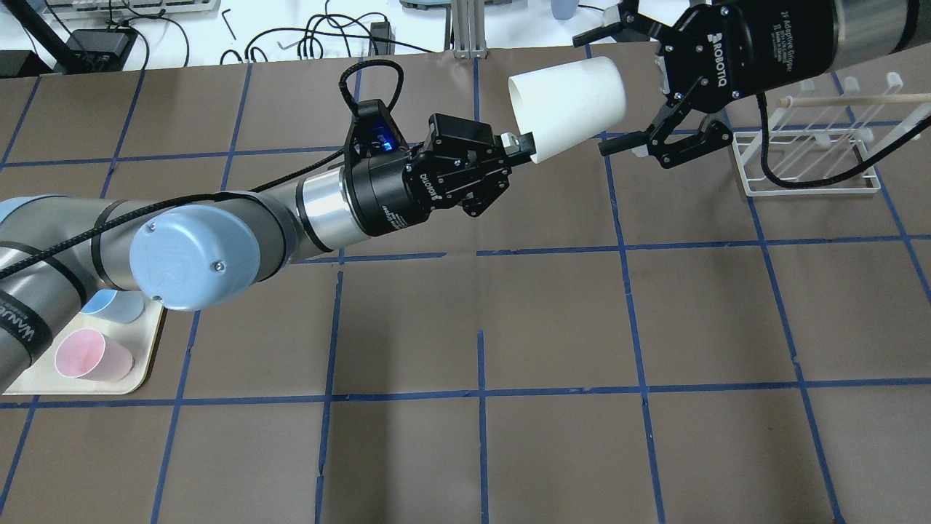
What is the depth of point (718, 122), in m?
0.420
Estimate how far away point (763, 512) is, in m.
0.699
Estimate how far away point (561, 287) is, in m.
0.849
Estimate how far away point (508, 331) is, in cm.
82.7
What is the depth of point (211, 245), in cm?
35.8
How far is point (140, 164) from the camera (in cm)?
100.1
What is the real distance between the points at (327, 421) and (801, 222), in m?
0.852
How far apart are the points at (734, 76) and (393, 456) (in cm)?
64.4
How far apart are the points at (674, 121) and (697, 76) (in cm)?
3.6
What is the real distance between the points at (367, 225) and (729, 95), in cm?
32.7
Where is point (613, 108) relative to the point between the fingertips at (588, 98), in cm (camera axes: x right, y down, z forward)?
1.7, 1.2, -1.5
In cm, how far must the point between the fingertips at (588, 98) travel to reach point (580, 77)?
2.7
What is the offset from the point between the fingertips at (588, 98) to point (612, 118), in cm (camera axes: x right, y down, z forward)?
1.7, 2.0, -1.1
